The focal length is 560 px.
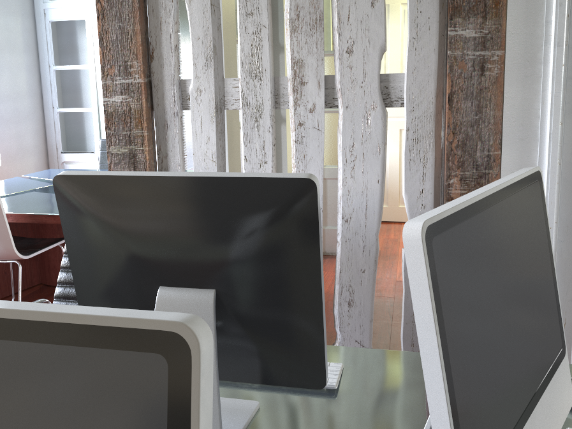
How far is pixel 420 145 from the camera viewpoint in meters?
1.98

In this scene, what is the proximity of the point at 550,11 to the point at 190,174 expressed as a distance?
139 centimetres

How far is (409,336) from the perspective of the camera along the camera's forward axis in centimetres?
215

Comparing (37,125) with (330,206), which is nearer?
(330,206)

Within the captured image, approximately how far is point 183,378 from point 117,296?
75cm

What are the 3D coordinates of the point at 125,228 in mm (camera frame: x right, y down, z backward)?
(-282, 24, -999)

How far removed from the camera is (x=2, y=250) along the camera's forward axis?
3062 millimetres

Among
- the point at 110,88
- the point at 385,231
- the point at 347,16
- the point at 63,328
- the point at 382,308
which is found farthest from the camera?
the point at 385,231

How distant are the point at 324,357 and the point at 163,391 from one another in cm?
71

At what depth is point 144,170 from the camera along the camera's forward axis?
2.19 metres

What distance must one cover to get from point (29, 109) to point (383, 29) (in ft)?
15.5

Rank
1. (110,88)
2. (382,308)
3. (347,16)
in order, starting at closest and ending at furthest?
(347,16) < (110,88) < (382,308)

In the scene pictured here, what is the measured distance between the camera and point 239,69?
2.07 meters

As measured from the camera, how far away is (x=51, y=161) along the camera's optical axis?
5.92m

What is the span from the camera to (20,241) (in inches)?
137

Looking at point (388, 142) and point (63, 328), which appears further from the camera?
point (388, 142)

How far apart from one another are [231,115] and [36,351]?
7.02ft

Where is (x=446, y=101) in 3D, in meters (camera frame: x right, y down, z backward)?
(0.56, -0.39, -1.94)

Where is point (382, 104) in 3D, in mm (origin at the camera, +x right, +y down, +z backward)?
(340, -387, -1973)

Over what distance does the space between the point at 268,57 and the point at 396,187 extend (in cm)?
367

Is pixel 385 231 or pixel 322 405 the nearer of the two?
pixel 322 405

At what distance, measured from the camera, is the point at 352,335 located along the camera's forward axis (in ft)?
7.20

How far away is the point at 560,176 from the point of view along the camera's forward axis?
1.89 metres
